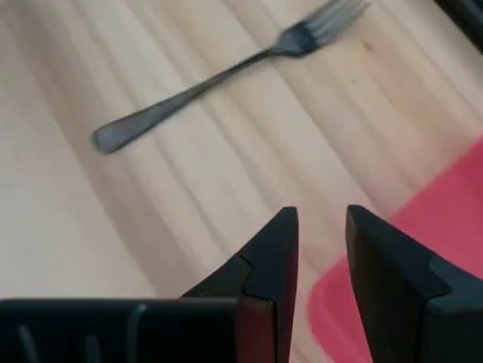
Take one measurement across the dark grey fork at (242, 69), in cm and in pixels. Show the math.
Actual span ~ 21.7 cm
Opposite edges: (98, 150), (365, 1)
Span in pixels = sqrt((365 - 98)**2 + (150 - 1)**2) = 306 px
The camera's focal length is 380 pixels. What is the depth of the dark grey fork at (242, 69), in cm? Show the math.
Depth = focal length * actual span / span in pixels = 380 * 21.7 / 306 = 26.9 cm
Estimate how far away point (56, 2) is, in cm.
27.9
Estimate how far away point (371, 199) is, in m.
0.24
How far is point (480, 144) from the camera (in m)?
0.25
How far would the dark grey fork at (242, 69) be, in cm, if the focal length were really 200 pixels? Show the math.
Depth = focal length * actual span / span in pixels = 200 * 21.7 / 306 = 14.2 cm
